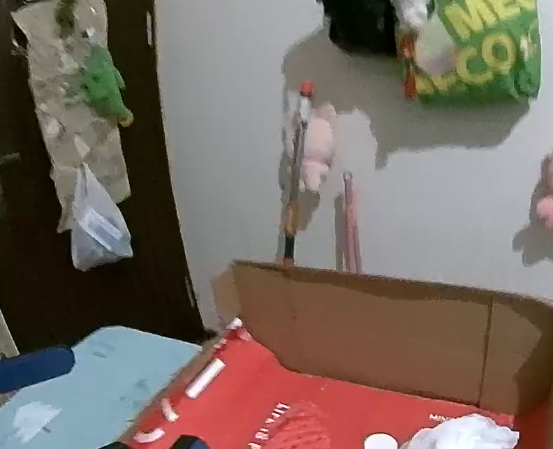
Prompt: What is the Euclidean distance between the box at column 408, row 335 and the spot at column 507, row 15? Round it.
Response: 0.78 meters

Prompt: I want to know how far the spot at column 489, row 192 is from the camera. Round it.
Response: 1.06 meters

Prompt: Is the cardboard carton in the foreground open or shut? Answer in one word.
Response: Open

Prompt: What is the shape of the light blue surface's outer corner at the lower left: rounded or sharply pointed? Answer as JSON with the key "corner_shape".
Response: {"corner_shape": "rounded"}

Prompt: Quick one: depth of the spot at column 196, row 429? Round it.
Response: 0.39 meters

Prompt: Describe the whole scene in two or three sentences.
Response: A cardboard carton with a red printed inner surface sits in the foreground beside a light blue surface, in front of a pale wall. Bags and pink plush-looking items hang on the wall, along with some long, thin objects. On the left, a dark door has a beige hanging with a green plush toy and a whitish plastic bag on it.

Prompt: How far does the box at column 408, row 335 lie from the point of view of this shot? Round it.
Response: 0.39 meters

